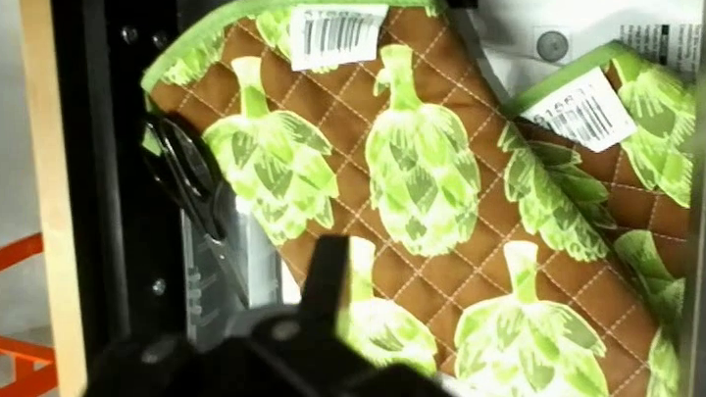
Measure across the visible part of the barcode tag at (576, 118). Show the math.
Physical span: about 3.6 cm
Edge pixels: (558, 88), (597, 151)
Span in pixels = sqrt((597 - 558)^2 + (151 - 88)^2) = 74 px
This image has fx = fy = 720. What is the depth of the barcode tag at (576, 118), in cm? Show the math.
Depth = focal length * physical span / span in pixels = 720 * 3.6 / 74 = 35.0 cm
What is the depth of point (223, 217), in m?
0.416
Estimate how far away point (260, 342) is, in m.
0.111
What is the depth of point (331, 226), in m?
0.380
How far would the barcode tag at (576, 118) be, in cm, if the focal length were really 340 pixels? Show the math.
Depth = focal length * physical span / span in pixels = 340 * 3.6 / 74 = 16.5 cm
